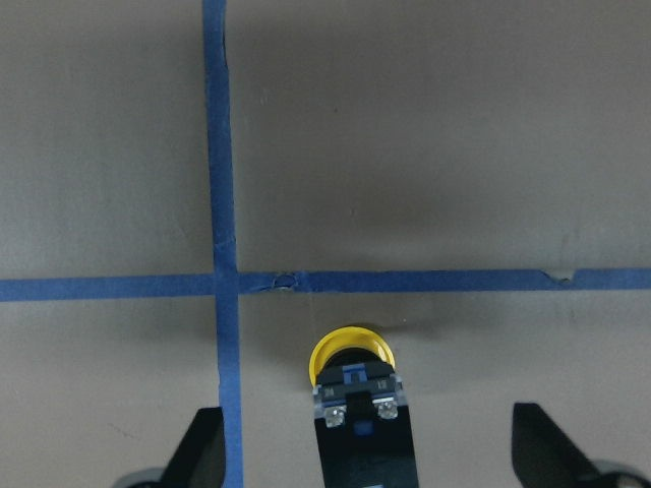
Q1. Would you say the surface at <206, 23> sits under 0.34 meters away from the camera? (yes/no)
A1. Yes.

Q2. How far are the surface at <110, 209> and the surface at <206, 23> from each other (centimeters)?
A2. It comes to 9.0 centimeters.

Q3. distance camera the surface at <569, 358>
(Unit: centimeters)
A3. The depth is 22.1 centimeters.

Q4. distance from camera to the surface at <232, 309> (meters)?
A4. The camera is 0.213 meters from the surface at <232, 309>.

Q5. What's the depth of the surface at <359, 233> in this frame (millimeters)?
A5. The surface at <359, 233> sits about 211 millimeters away.

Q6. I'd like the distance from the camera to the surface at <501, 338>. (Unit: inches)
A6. I'd say 8.6 inches.

